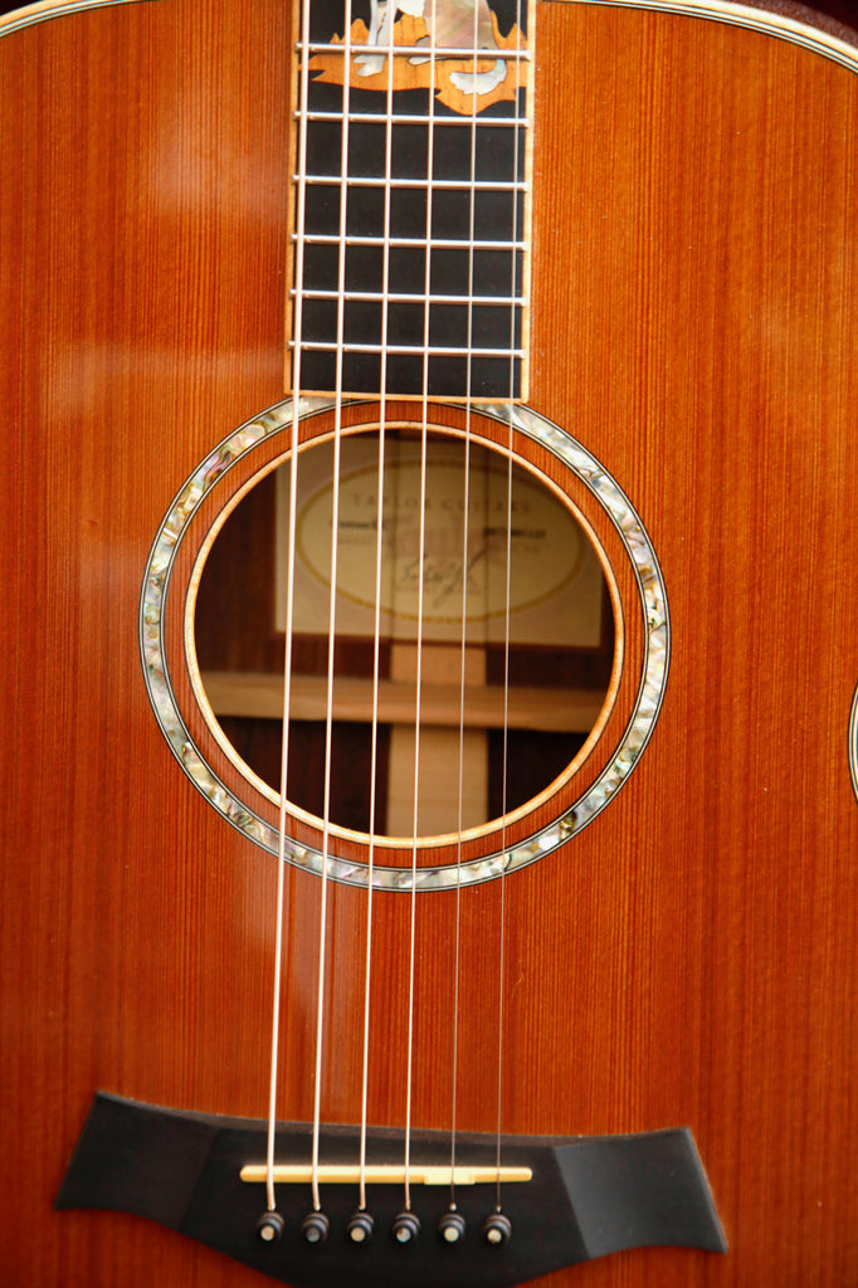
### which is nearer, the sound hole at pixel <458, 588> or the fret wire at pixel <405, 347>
Of the sound hole at pixel <458, 588> and the fret wire at pixel <405, 347>, nearest the camera position is the fret wire.

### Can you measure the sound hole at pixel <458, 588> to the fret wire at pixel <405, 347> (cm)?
The 3D distance between the sound hole at pixel <458, 588> and the fret wire at pixel <405, 347> comes to 9.3 cm.

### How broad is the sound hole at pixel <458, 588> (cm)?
Edge to edge, the sound hole at pixel <458, 588> spans 11.2 cm.

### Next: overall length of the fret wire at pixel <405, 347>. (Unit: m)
In real life, the fret wire at pixel <405, 347> is about 0.052 m long.

